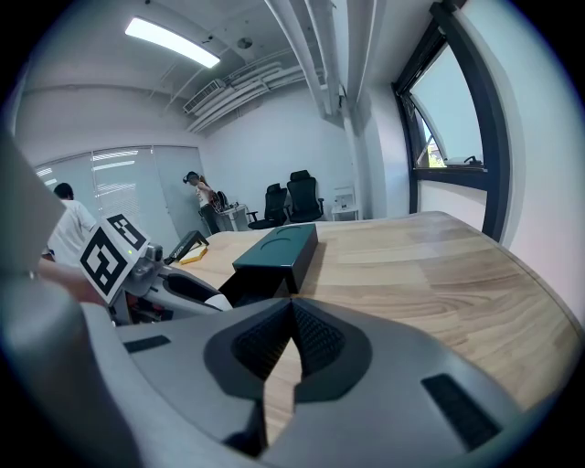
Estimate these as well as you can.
[INFO] depth reading for the spot at <234, 265> (cm): 30
[INFO] range to the spot at <284, 266> (cm): 24
[INFO] the spot at <342, 152>/the spot at <338, 228> closer to camera: spot at <338, 228>
